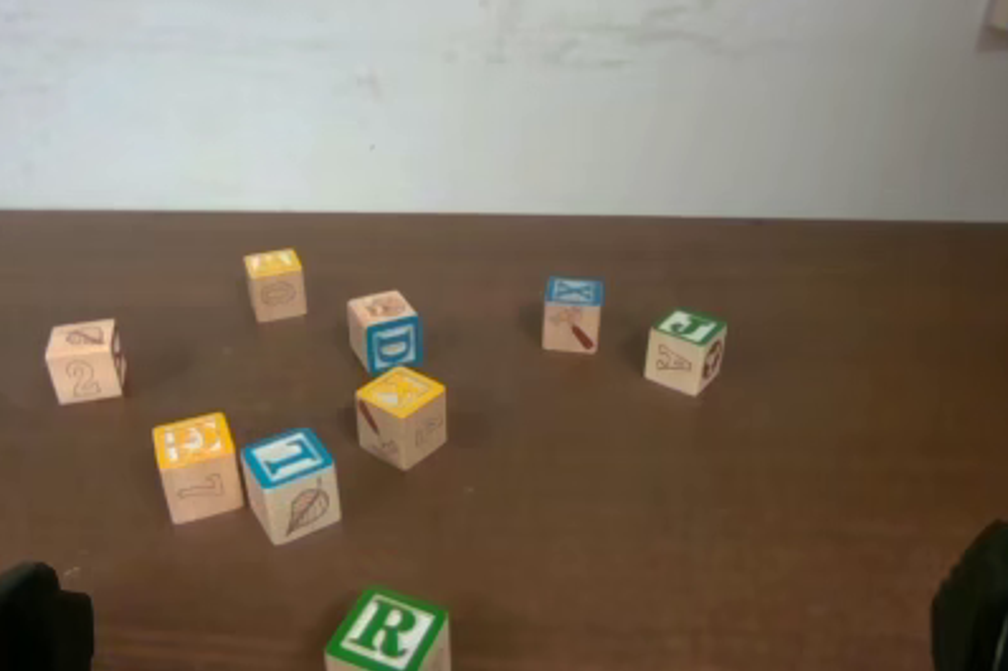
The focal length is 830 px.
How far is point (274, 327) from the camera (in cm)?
48.2
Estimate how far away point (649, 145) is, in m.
0.595
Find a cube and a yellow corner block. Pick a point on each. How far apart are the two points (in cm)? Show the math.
Cube: pixel (396, 401), depth: about 36.7 cm
Yellow corner block: pixel (188, 441), depth: about 34.2 cm
Offset in the image plane: about 8.6 cm
Depth offset = 36.7 - 34.2 = 2.5 cm
Straight-line distance = sqrt(offset in the image plane^2 + depth offset^2) = sqrt(8.6^2 + 2.5^2) = 9.0 cm
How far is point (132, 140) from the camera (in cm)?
60.4
